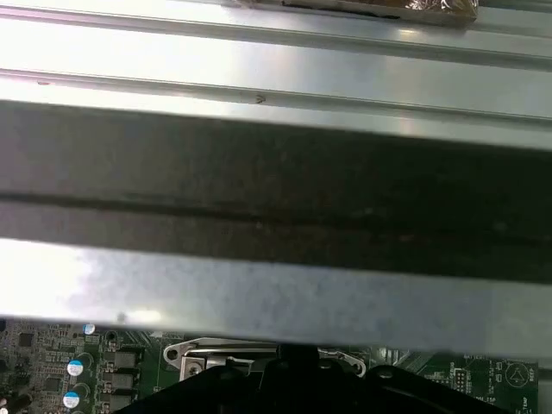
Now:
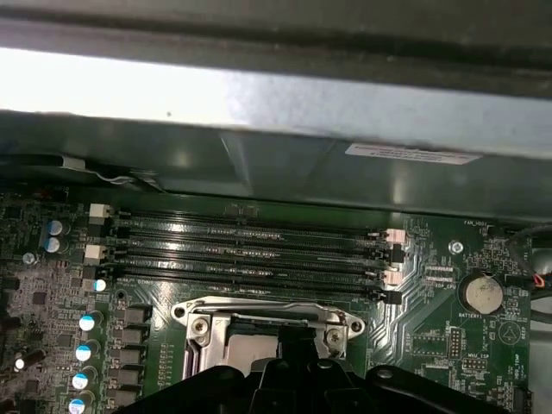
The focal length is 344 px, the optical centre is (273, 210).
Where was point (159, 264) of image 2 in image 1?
hidden
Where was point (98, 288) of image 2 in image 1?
[88, 330]
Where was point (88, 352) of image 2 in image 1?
[76, 398]
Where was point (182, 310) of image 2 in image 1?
[175, 352]
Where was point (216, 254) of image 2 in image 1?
hidden
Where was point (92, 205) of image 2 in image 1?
hidden
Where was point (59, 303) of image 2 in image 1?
[46, 344]
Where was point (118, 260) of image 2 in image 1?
hidden
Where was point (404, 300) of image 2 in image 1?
hidden
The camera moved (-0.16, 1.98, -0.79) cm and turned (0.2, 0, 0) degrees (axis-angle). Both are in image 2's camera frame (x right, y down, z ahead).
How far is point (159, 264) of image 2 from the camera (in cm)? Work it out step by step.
Same point in image 1: hidden, so can't triangulate
Depth ≈ 18.1 cm
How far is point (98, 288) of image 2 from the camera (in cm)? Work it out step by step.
Same point in image 1: (88, 330)
Lens distortion: small
Without the rotation = (88, 330) rotated by (-0.2, 0, 0) degrees = (88, 331)
Parallax in y = 331 - 288 = 43 px
Pixels from centre = 331 - 210 = 121 px
Depth = (focal length · move down - pixels from centre · move ahead) / parallax = (344 · 1.98 - 121 · (-0.79)) / 43 = (681.12 - (-95.59)) / 43 = 776.71 / 43 = 18.1 cm
